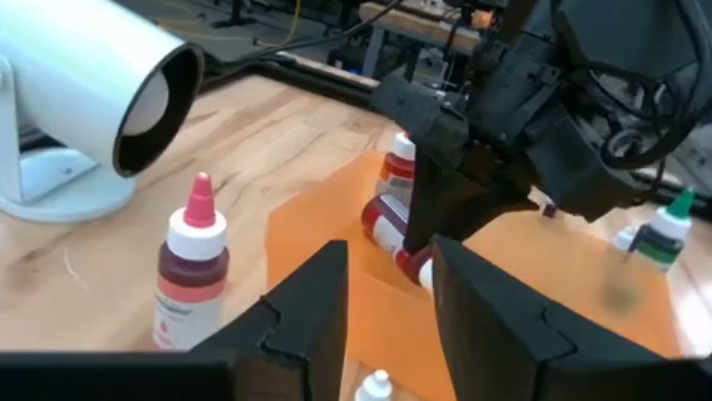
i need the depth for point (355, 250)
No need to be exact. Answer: ~16 in
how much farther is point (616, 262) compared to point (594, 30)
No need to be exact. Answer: ~7 in
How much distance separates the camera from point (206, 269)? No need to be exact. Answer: ~9 in
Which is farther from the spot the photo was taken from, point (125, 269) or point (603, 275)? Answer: point (603, 275)
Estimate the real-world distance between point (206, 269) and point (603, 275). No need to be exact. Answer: ~13 in
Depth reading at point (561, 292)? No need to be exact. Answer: ~17 in
